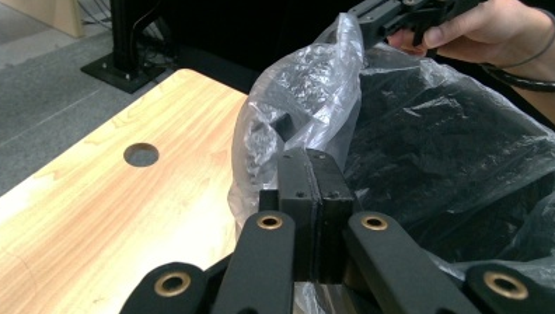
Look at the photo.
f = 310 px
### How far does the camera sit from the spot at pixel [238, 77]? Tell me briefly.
About 1562 millimeters.

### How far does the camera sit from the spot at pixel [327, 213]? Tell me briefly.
About 78 millimeters.

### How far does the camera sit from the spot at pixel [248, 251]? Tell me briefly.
About 62 millimeters.

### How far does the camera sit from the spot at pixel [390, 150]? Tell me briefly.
About 276 millimeters.

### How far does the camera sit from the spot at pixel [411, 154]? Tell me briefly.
About 273 millimeters.

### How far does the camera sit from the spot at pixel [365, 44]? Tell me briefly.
About 225 millimeters.

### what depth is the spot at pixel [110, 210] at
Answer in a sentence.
It's roughly 381 millimeters from the lens.

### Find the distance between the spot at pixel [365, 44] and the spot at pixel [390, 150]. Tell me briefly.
About 101 millimeters, straight-line.

